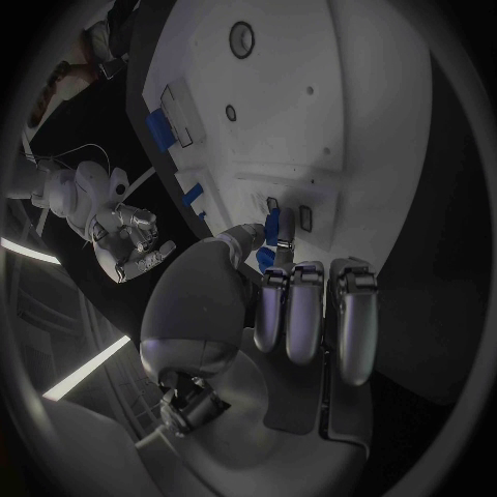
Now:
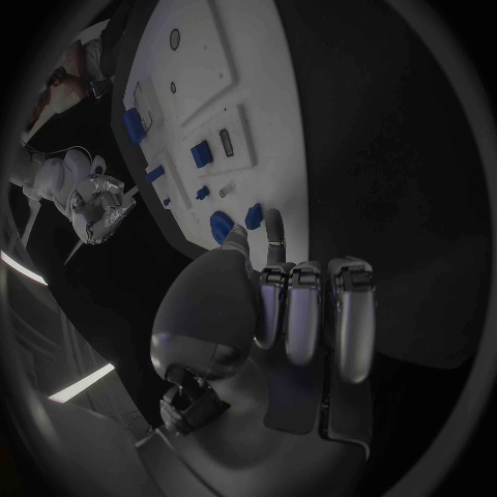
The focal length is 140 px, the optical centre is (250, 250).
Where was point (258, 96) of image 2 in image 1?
[360, 197]
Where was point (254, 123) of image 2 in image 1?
[344, 216]
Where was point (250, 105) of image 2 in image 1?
[347, 198]
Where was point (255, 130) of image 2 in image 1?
[342, 222]
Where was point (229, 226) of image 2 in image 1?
hidden
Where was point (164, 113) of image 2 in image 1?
[207, 130]
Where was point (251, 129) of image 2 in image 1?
[337, 218]
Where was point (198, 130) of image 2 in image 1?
[266, 184]
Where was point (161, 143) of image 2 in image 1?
[198, 158]
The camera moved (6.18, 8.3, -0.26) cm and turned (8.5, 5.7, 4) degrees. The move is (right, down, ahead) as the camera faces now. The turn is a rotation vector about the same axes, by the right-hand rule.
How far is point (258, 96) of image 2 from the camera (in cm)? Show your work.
Same point in image 1: (360, 197)
Lens distortion: too large to triangulate
Depth by eye ~ 9.2 cm
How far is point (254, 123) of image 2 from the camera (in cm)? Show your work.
Same point in image 1: (344, 216)
Lens distortion: too large to triangulate
Depth by eye ~ 11.0 cm
